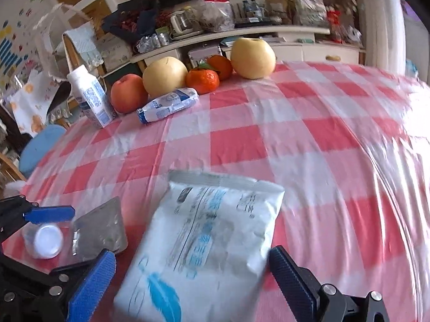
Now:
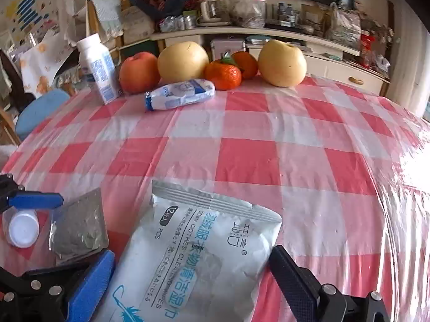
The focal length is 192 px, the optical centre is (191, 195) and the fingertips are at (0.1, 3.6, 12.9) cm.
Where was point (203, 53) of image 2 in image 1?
[181, 64]
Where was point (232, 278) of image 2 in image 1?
[243, 237]
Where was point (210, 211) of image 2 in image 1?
[220, 188]
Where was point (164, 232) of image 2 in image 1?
[181, 208]
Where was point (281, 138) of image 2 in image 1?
[262, 120]
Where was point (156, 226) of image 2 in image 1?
[174, 204]
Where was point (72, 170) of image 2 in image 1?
[84, 187]
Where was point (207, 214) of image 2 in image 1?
[218, 190]
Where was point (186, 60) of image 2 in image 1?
[168, 74]
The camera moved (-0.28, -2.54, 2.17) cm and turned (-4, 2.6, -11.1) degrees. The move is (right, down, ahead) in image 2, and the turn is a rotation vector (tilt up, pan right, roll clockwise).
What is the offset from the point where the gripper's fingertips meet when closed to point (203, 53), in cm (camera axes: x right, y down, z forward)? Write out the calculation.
In image 1: (181, 64)
Lens distortion: too large to triangulate
Estimated depth: about 22.9 cm
Right of the camera: about 1.8 cm
Down from the camera: about -21.2 cm
Offset = (right, down, depth) - fingertips = (1.8, -21.2, 22.9) - (0.1, 3.6, 12.9) = (1.7, -24.8, 10.0) cm
If I closed now, would that point be between the fingertips? no
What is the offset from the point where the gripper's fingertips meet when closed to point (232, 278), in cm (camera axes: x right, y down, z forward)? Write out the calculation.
In image 1: (243, 237)
Lens distortion: too large to triangulate
Estimated depth: about 9.5 cm
Right of the camera: about 2.2 cm
Down from the camera: about 4.5 cm
Offset = (right, down, depth) - fingertips = (2.2, 4.5, 9.5) - (0.1, 3.6, 12.9) = (2.1, 0.9, -3.4) cm
If I closed now, would that point be between the fingertips? maybe
